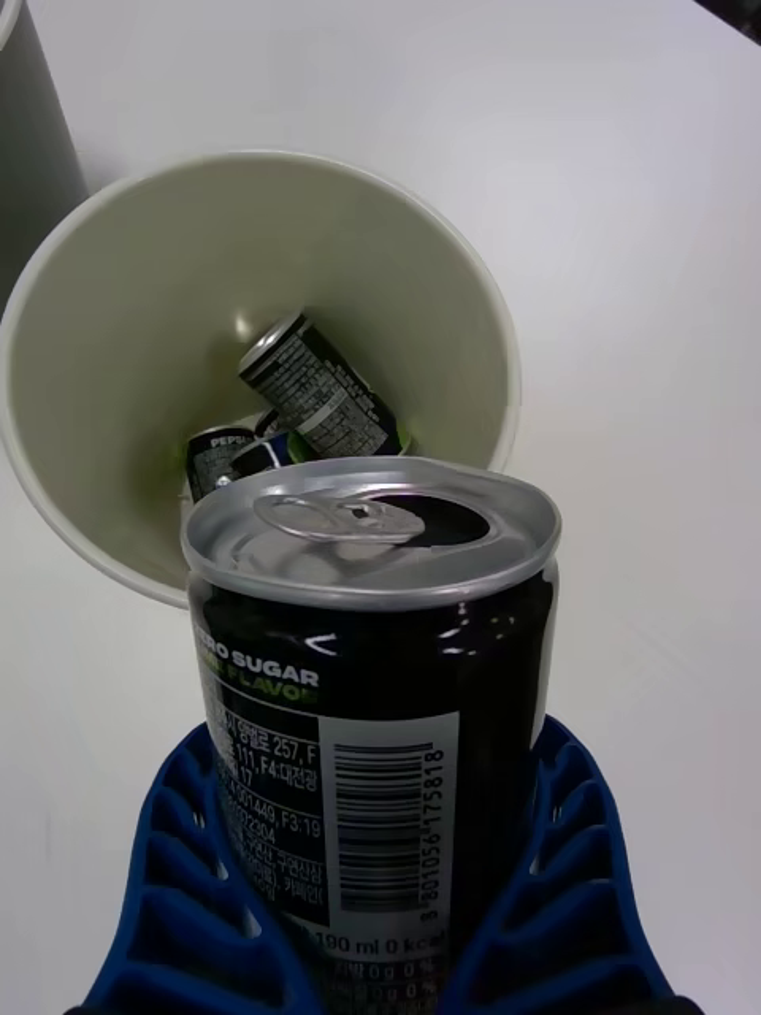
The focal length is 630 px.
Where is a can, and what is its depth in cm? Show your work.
Location: (294, 368)
Opposite edges: (295, 429), (353, 371)
Apparent span = √((353 − 295)² + (429 − 371)²) = 82 px
Physical span ≈ 4.9 cm
Depth = focal length × physical span ÷ apparent span = 630 × 4.9 ÷ 82 = 37.6 cm
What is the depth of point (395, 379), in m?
0.375
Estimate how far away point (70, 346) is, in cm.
28.2
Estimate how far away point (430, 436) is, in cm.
36.3
